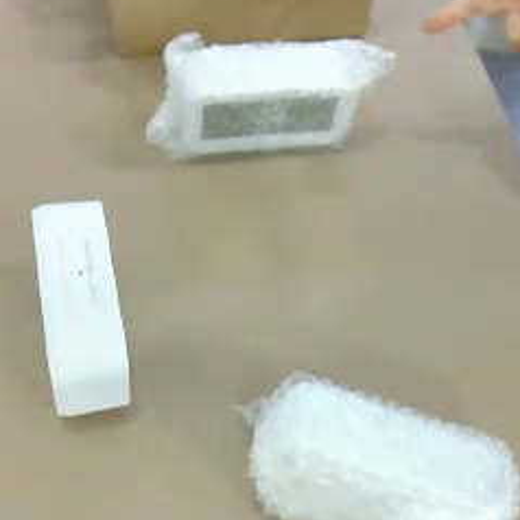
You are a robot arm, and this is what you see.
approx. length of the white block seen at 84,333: 5.4 inches
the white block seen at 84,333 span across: 1.7 inches
